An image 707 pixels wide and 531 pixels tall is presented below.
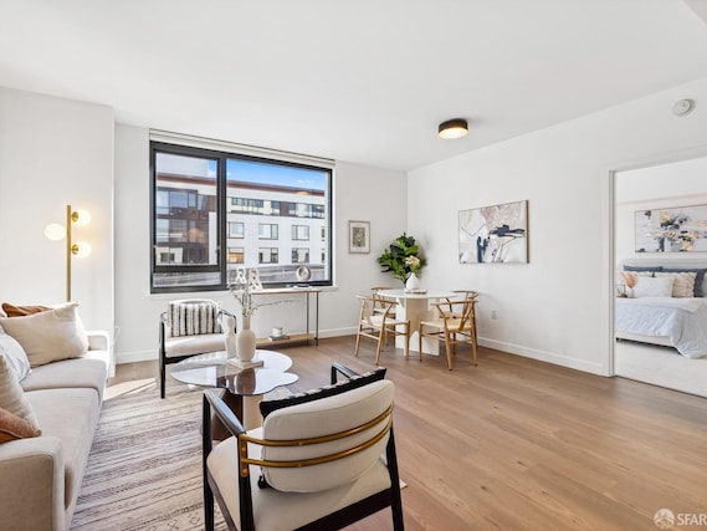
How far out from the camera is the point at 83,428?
1.62 meters

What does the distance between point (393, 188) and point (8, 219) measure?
4910 mm

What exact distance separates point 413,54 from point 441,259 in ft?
11.1

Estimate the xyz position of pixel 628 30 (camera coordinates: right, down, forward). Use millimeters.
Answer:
(1797, -1543, 2403)

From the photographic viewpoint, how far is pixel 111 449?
218 cm

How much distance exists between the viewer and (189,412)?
272 cm

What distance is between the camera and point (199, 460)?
2.09 meters

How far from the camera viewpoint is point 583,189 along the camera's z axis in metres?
3.87

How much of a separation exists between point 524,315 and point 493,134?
2.24 meters

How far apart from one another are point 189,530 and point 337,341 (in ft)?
12.1

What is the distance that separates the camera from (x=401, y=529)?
1315 mm

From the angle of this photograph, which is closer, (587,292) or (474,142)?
(587,292)

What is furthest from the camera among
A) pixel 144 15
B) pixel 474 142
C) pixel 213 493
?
pixel 474 142

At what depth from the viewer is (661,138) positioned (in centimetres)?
331

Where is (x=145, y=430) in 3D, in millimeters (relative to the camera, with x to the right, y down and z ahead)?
(-1448, 1149, 2417)

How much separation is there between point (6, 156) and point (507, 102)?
4.68 metres

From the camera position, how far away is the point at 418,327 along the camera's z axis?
4.48 meters

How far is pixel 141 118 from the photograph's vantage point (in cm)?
376

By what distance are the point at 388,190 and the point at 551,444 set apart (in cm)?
446

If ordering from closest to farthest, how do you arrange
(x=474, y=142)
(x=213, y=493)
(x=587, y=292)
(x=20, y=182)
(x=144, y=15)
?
(x=213, y=493), (x=144, y=15), (x=20, y=182), (x=587, y=292), (x=474, y=142)

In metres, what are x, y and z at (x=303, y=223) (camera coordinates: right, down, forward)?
(-0.77, -0.65, 5.43)

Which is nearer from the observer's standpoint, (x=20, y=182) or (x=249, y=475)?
(x=249, y=475)
